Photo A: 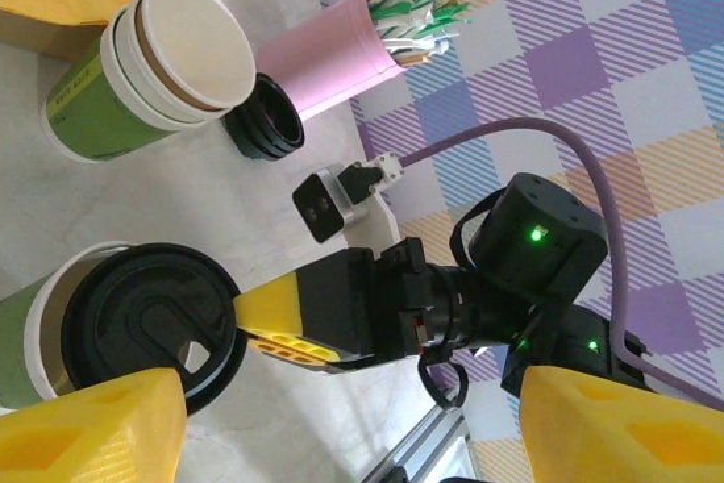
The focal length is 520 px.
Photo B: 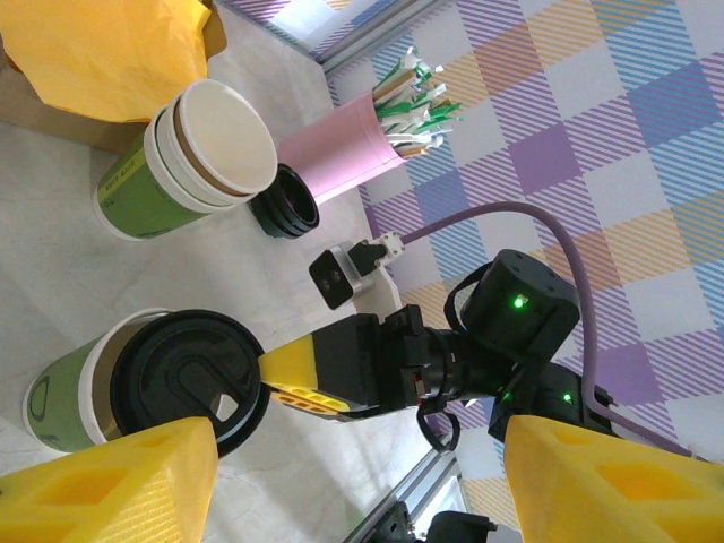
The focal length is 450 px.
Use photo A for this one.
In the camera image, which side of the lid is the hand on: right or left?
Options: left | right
right
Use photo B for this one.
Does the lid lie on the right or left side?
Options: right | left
left
